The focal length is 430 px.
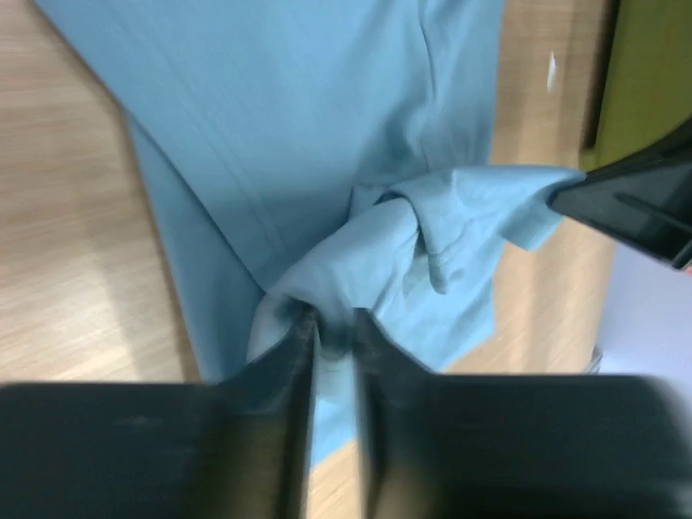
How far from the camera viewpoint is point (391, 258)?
0.668 ft

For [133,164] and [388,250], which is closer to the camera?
[133,164]

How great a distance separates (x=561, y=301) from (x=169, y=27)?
1.846ft

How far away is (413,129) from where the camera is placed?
267 millimetres

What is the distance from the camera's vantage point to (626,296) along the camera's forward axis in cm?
72.1

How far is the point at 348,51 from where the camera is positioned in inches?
8.78

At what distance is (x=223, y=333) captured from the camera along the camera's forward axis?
21.4cm

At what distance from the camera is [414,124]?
0.267m

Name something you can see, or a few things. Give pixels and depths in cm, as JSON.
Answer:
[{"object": "shirt", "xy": [304, 131], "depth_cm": 21.6}]

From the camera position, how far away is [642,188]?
9.70 inches

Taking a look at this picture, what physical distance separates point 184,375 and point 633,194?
27.3 centimetres

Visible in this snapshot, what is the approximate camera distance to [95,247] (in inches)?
6.75

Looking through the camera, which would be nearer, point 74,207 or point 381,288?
point 74,207

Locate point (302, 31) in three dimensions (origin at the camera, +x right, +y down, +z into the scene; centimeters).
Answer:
(-2.1, -10.9, 20.1)

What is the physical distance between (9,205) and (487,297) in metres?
0.334

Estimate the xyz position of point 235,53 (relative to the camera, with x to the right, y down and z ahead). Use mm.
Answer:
(-48, -89, 181)

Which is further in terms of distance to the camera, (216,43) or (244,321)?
(244,321)

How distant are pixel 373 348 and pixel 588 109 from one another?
47.7 centimetres
